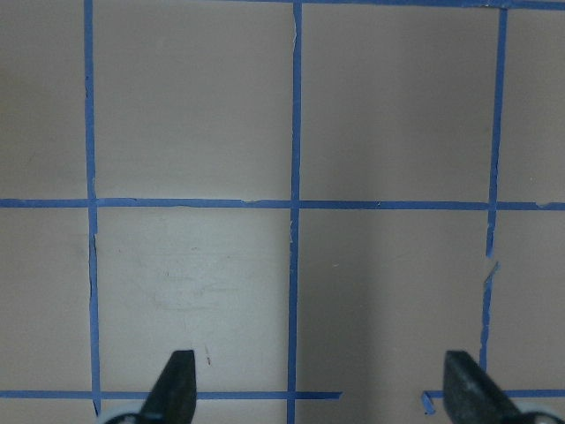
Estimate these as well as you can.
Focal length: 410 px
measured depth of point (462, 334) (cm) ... 51
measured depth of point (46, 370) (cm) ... 50
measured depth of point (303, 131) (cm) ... 49
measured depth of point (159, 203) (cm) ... 49
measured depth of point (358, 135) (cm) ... 49
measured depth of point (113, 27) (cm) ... 47
